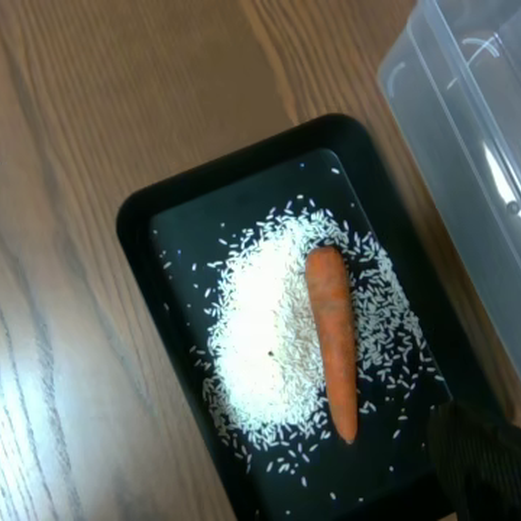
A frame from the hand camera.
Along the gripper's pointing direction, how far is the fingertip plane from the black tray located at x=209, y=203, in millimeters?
About 266 mm
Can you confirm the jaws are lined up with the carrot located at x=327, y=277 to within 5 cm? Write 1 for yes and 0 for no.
0
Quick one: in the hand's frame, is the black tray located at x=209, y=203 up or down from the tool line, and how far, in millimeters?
44 mm down
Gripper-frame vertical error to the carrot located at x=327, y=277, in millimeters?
81 mm down
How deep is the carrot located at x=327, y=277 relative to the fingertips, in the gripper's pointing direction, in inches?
About 8.5 in
